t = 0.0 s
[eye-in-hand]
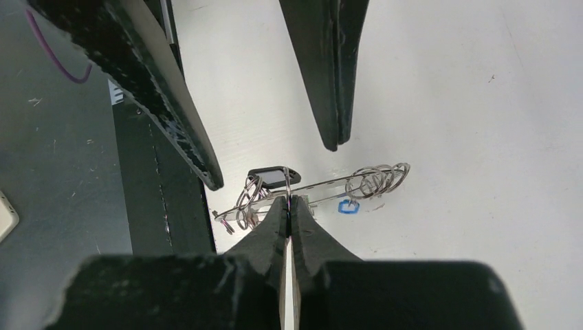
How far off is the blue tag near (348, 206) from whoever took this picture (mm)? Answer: 390 millimetres
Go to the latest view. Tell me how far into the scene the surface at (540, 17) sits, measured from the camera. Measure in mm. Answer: 368 millimetres
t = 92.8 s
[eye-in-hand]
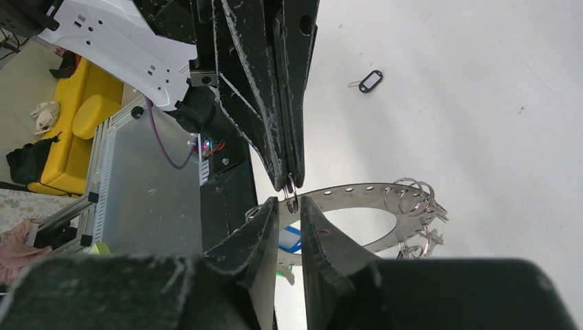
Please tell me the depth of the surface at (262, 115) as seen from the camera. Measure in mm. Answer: 147 millimetres
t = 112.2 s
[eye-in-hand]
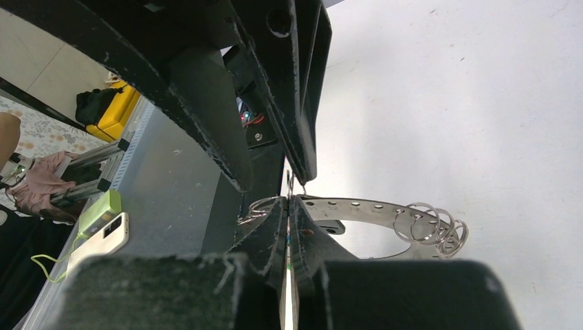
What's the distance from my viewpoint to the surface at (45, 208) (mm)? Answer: 822 millimetres
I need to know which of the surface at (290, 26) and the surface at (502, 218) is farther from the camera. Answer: The surface at (502, 218)
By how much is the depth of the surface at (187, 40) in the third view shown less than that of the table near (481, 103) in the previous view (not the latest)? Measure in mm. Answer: 271 millimetres
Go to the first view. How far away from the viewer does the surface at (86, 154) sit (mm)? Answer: 484 millimetres
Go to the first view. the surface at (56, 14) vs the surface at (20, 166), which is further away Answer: The surface at (20, 166)
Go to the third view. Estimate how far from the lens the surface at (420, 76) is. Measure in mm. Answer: 428 millimetres
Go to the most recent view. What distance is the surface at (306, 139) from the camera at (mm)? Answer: 135 millimetres
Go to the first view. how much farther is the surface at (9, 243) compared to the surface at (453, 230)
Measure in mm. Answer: 135 millimetres
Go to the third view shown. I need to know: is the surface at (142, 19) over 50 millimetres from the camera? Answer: Yes
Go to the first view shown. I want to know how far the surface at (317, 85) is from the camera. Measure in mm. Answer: 102 millimetres
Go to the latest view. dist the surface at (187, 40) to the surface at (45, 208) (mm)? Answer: 959 millimetres
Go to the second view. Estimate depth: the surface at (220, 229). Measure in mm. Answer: 549 millimetres
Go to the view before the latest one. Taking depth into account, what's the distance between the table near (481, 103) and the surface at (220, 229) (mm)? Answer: 465 millimetres
